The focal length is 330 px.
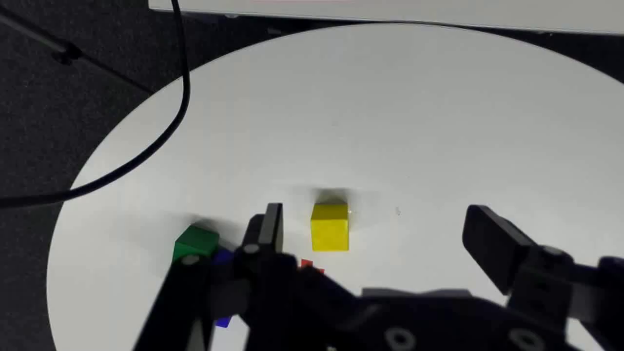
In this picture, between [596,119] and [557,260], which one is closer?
[557,260]

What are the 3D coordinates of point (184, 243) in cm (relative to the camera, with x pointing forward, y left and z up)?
(48.4, 17.8, -9.9)

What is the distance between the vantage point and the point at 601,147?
417mm

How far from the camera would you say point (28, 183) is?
143.2 cm

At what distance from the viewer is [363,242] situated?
0.500m

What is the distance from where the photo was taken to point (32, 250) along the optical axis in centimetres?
157.4

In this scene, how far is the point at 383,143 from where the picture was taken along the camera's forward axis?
448 mm

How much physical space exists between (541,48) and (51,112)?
156.8 cm

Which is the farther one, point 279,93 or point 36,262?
point 36,262

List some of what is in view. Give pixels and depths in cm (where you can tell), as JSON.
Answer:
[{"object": "flat red hash-shaped marking", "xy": [306, 263]}, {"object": "green cube", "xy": [197, 242], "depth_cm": 49.4}, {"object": "smooth white round table", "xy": [404, 121], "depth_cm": 43.6}, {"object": "plain yellow cube", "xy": [330, 235], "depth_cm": 44.6}]

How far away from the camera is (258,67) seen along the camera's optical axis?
43.6 centimetres

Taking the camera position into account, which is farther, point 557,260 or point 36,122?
point 36,122

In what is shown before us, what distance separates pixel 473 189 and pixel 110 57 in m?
1.275

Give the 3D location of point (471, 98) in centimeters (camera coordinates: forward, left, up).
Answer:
(41.6, -20.5, 9.6)

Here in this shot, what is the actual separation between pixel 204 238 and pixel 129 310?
0.795ft

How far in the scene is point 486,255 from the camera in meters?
0.138

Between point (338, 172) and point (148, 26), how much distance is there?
3.396ft

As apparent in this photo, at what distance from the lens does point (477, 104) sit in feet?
1.372
